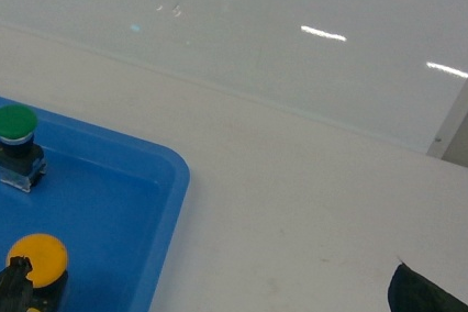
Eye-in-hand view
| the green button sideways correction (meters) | 0.137 to the left |
